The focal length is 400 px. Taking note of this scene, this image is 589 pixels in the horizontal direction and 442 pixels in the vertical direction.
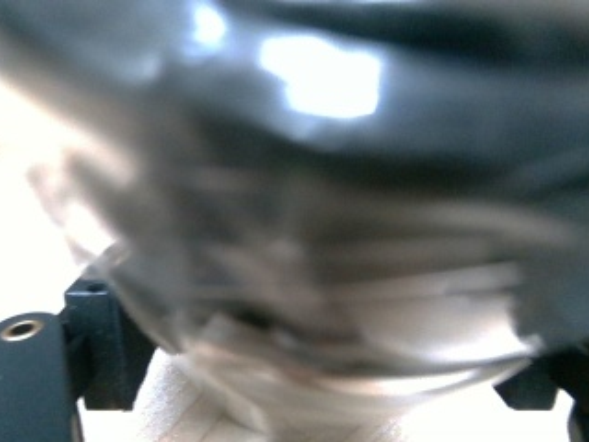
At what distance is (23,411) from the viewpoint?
0.050 metres

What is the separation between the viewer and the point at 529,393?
0.077m

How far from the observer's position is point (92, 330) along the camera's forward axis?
69mm

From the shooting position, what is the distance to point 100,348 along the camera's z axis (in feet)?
0.226

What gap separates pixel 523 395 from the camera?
0.077m

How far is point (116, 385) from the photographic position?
69mm
